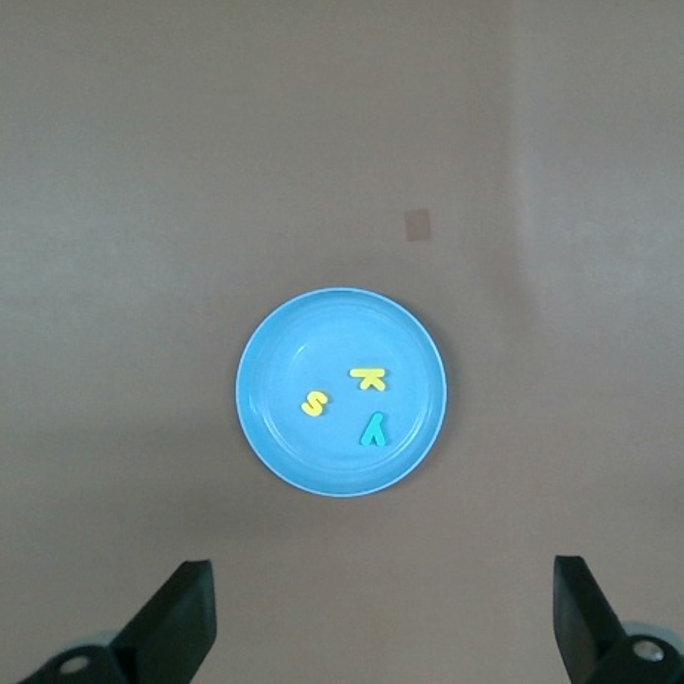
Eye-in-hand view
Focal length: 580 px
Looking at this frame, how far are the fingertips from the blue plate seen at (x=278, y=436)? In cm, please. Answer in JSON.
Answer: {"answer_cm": 41.7}
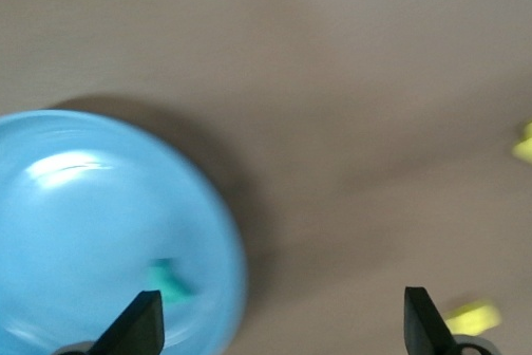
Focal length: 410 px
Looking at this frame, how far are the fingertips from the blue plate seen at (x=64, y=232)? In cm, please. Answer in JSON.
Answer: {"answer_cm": 18.0}
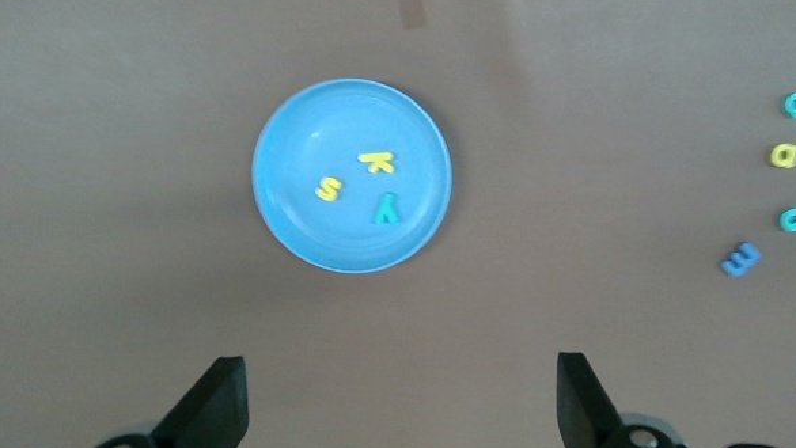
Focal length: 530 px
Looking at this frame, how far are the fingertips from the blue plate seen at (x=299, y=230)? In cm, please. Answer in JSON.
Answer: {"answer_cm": 41.1}
